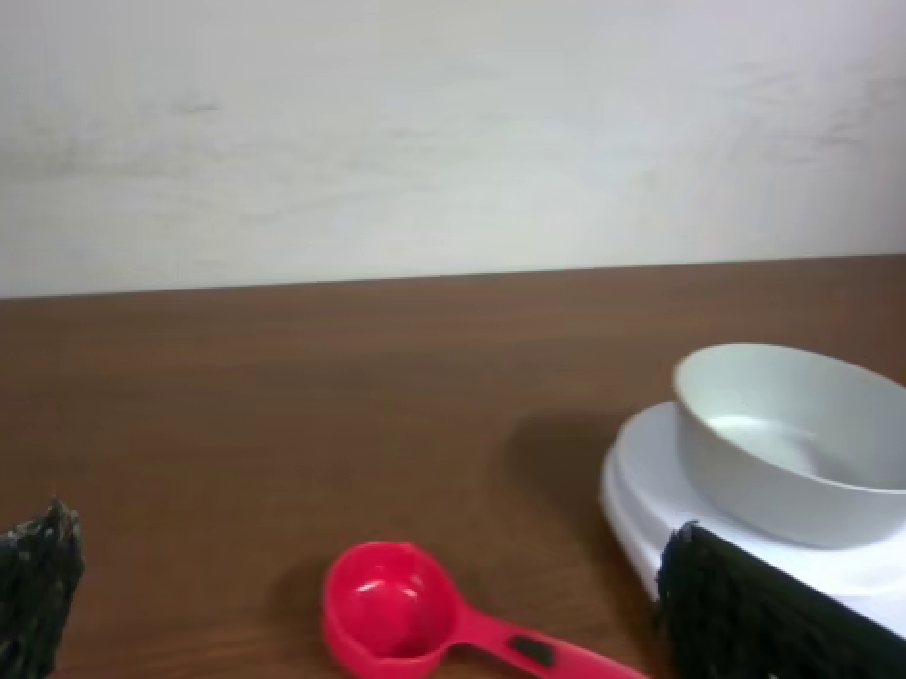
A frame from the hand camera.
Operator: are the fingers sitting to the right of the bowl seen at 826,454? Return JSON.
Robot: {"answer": false}
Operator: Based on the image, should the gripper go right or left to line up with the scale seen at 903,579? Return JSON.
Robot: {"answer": "right"}
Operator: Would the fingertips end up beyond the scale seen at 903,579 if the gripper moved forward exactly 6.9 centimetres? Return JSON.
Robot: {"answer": false}
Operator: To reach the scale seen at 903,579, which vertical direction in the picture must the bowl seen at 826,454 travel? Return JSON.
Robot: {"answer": "down"}
